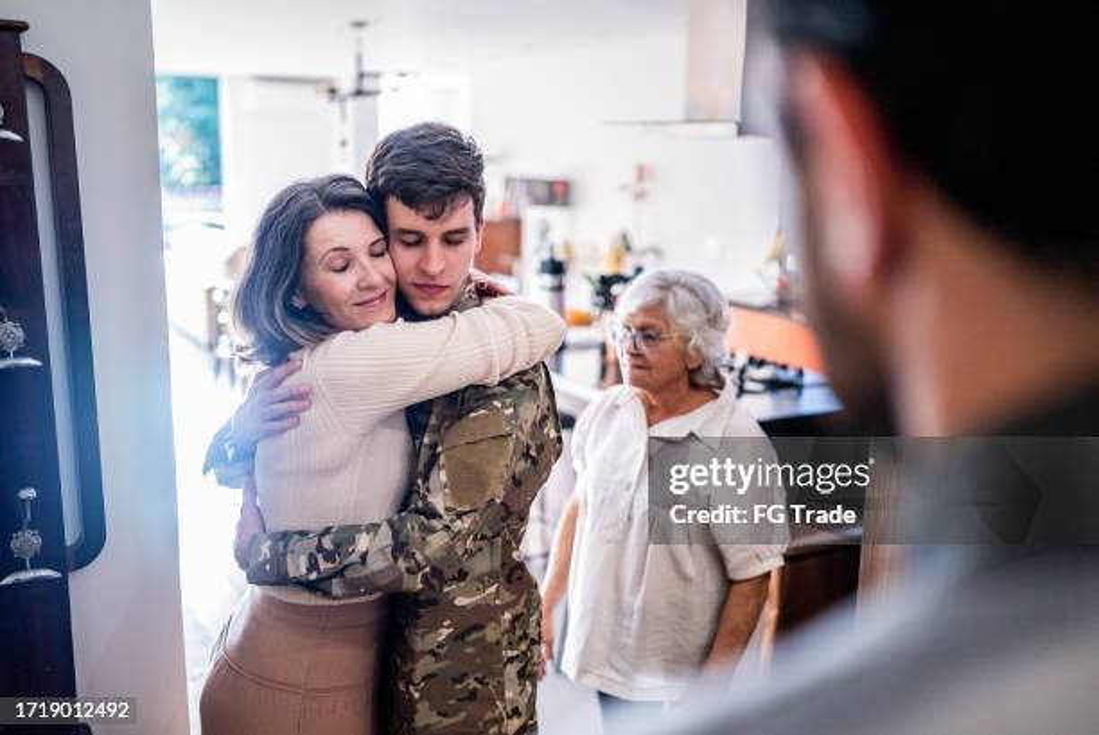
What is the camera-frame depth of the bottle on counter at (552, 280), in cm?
369.5
